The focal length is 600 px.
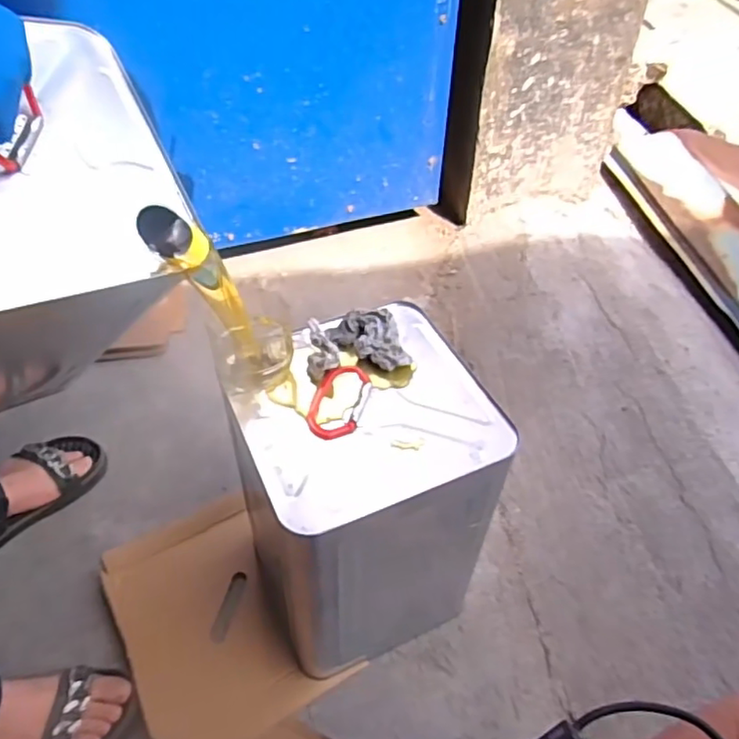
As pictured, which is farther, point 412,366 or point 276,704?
point 276,704

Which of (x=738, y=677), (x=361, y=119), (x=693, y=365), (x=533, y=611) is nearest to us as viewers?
(x=738, y=677)

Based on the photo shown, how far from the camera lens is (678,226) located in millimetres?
1360

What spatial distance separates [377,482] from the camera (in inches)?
20.77

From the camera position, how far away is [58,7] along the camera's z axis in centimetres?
85.1

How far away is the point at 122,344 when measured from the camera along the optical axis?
3.498ft

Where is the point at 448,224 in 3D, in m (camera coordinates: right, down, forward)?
(0.185, -0.341, 1.414)

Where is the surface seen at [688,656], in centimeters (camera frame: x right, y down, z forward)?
(37.6, 33.9, 71.1)

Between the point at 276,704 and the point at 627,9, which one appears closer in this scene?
the point at 276,704

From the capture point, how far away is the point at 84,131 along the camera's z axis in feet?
1.575

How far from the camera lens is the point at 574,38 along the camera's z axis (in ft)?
3.656

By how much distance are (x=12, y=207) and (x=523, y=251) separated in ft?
3.228

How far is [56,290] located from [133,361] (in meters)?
0.674

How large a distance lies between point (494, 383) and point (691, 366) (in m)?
0.334

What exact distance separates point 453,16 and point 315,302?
1.903ft

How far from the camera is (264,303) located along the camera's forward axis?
1.235 metres

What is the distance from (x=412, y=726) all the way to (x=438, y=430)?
0.396m

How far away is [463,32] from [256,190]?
0.485 m

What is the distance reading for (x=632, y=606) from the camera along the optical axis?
766 mm

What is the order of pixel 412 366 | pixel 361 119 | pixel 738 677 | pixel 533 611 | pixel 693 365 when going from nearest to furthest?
pixel 412 366, pixel 738 677, pixel 533 611, pixel 693 365, pixel 361 119

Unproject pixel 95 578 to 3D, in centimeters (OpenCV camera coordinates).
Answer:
(-37.0, 28.2, 81.2)

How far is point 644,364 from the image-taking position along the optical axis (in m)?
1.003

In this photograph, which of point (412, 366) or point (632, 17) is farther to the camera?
point (632, 17)
